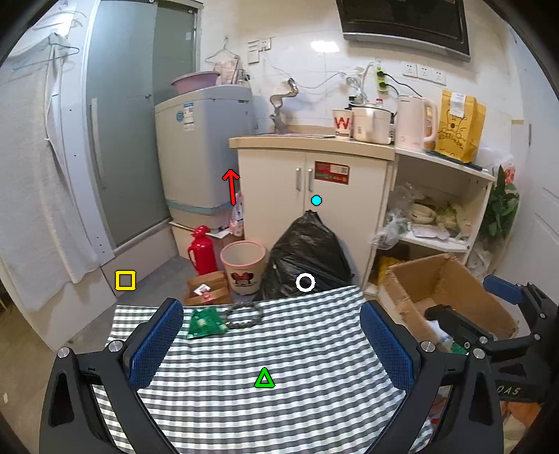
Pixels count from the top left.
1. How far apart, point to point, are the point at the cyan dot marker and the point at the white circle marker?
roughly 34.8 centimeters
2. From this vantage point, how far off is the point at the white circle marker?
roughly 87.4 centimeters
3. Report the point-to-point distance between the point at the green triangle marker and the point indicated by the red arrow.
roughly 100.5 centimeters
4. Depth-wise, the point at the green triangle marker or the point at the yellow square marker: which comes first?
the point at the green triangle marker
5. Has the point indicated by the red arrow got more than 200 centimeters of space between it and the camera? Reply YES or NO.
NO
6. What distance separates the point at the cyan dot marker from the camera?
roughly 90.2 centimeters
